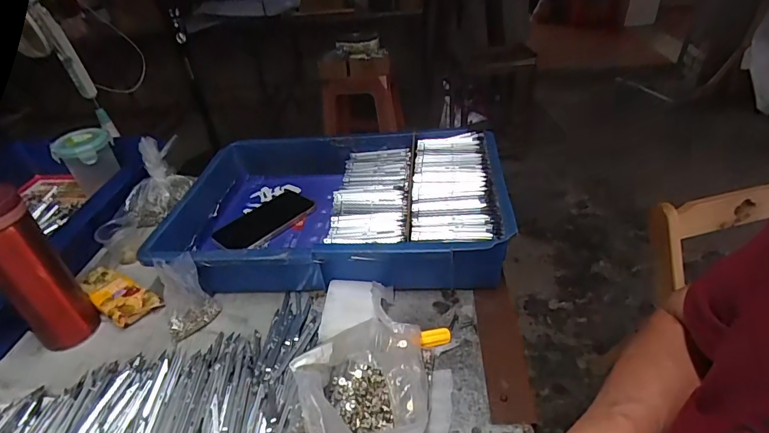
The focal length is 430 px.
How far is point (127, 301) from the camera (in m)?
0.52
